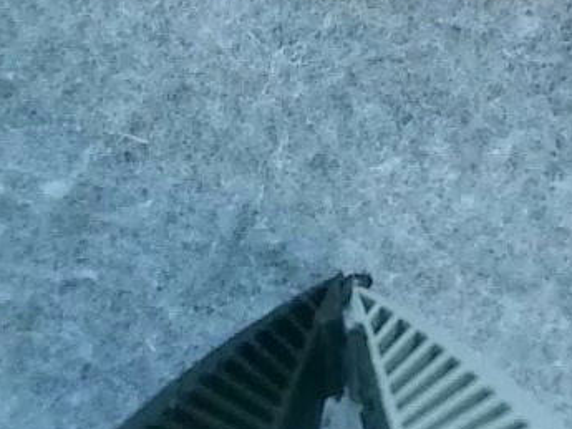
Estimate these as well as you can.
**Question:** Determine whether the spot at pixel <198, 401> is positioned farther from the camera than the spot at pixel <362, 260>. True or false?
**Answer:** False.

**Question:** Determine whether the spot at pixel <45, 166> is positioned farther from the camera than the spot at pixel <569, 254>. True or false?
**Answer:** True.

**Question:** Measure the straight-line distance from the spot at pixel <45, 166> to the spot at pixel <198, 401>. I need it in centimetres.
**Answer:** 7.1 centimetres.

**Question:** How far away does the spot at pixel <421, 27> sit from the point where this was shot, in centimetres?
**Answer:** 13.8 centimetres.

